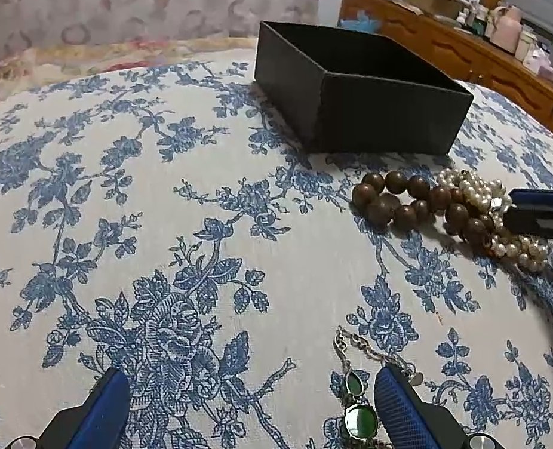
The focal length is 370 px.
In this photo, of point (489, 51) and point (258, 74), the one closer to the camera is point (258, 74).
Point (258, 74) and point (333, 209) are 167 mm apart.
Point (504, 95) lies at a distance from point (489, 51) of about 212 mm.
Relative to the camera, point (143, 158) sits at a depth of 209 mm.
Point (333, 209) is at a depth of 198 mm.
